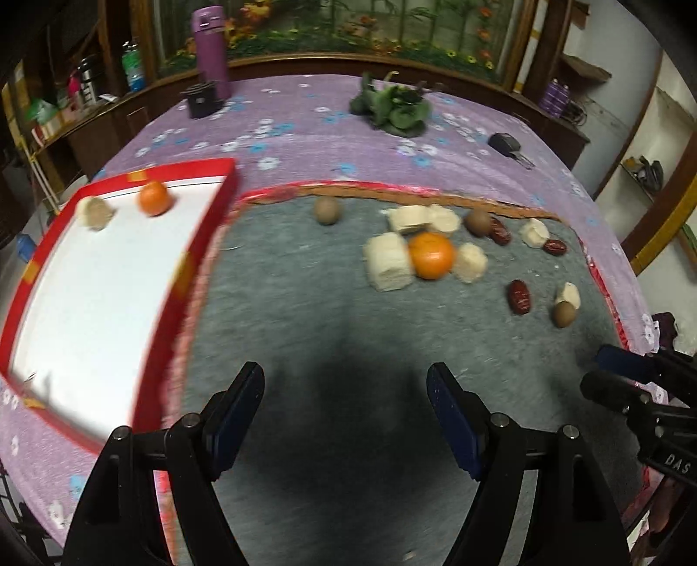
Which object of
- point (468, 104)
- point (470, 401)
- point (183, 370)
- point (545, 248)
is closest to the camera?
point (470, 401)

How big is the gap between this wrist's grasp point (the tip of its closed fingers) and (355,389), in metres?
0.02

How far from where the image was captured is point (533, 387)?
0.15 meters

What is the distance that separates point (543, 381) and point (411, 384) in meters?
0.11

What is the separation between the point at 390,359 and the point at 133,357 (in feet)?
0.56

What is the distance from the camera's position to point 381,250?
0.17 m

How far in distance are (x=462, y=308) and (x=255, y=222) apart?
0.17m

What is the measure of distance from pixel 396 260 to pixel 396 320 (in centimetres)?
3.8

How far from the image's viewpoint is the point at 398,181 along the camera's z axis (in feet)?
0.82

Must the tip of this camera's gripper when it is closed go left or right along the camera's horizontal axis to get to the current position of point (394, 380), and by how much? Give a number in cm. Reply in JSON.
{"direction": "right", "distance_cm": 2.8}

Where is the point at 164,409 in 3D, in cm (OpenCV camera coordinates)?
(-10.5, 6.7, 12.0)

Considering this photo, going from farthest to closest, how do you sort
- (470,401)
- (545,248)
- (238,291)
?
1. (545,248)
2. (238,291)
3. (470,401)

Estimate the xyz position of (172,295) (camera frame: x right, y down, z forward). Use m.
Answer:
(-0.105, 0.001, 0.138)

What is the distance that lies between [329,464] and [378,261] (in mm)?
120

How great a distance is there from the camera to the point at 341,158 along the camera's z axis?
0.27m

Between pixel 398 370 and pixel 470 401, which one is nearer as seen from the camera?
pixel 470 401

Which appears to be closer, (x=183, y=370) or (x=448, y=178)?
(x=183, y=370)

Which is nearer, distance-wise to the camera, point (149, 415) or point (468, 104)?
point (149, 415)

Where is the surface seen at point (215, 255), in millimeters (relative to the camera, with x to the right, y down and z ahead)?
(-94, -28, 177)

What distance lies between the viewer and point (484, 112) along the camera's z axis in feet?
1.43

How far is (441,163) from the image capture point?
0.28 meters

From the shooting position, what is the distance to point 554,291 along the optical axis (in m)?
0.19

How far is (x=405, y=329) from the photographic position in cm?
16.4

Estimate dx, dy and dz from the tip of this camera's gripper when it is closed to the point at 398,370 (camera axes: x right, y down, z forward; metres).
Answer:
(0.031, 0.009, 0.019)

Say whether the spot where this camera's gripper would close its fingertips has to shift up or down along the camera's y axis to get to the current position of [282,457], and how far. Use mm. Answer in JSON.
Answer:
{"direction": "down", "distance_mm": 49}

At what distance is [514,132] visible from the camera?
40.3 cm

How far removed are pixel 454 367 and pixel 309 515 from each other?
121 millimetres
